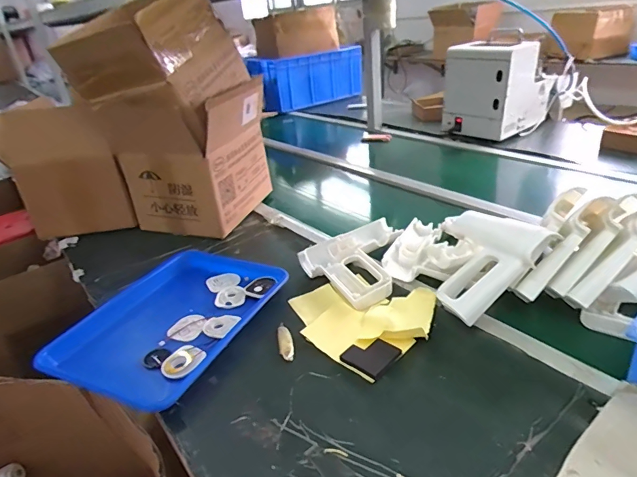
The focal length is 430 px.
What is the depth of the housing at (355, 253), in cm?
76.9
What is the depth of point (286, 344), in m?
0.62
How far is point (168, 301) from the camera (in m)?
0.68
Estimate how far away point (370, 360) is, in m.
0.57
